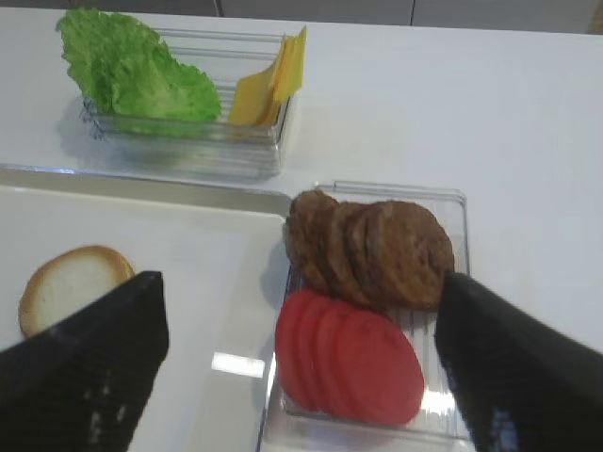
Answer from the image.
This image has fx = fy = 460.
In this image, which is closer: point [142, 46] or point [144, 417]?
Point [144, 417]
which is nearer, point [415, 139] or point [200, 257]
Point [200, 257]
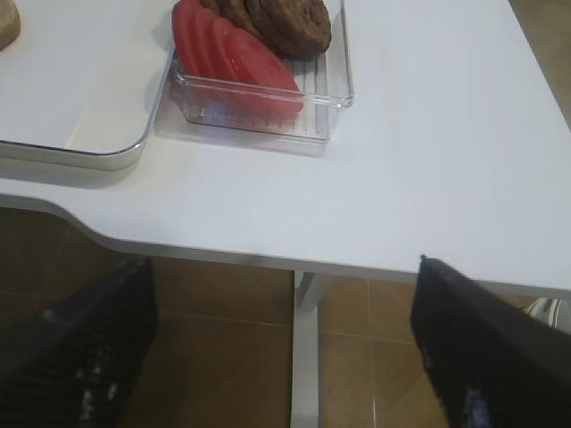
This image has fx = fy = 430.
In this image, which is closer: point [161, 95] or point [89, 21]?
Point [161, 95]
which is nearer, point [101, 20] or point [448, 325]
Point [448, 325]
